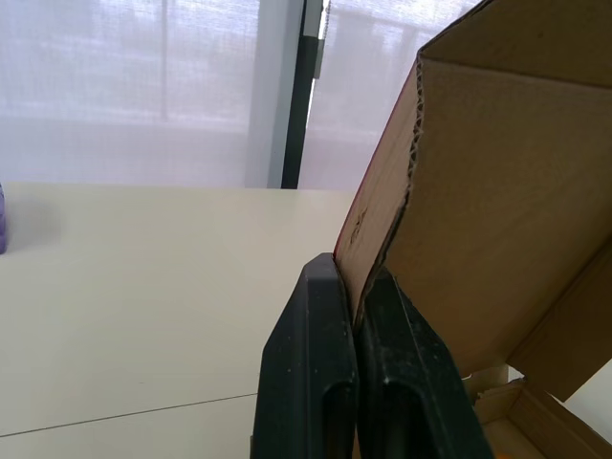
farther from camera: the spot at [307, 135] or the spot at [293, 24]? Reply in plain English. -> The spot at [307, 135] is further.
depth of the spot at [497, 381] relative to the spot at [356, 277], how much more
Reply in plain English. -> Estimated 218 mm.
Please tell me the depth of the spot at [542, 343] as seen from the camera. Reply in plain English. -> Its depth is about 269 mm.
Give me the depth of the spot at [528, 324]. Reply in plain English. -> It's about 269 mm away.
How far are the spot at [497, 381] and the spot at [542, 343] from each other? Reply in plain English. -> Estimated: 47 mm.
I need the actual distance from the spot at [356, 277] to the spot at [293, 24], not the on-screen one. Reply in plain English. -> Estimated: 756 mm.
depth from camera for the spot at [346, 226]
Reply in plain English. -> 91 mm or so.
